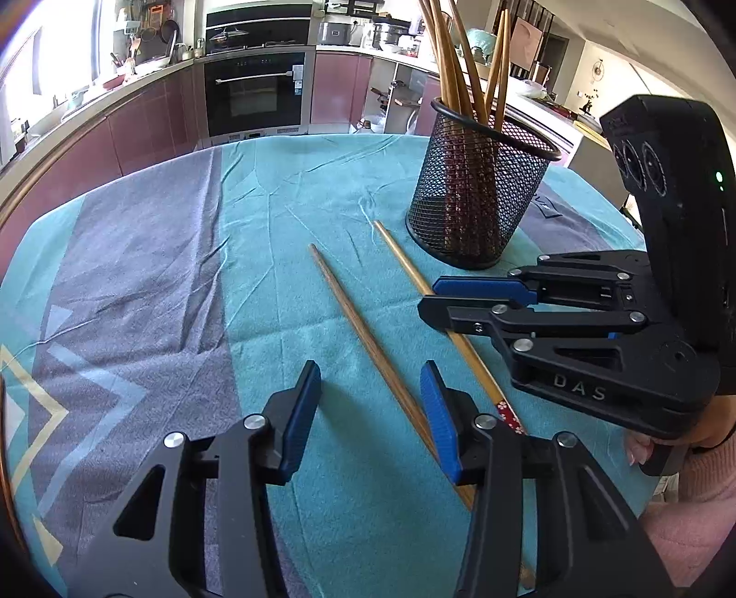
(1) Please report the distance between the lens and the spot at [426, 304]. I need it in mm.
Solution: 147
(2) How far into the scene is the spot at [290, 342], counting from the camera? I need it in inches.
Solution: 5.2
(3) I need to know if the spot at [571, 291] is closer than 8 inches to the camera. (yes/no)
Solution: Yes.
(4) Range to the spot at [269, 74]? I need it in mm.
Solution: 1440
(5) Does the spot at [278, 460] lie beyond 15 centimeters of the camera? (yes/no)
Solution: No.
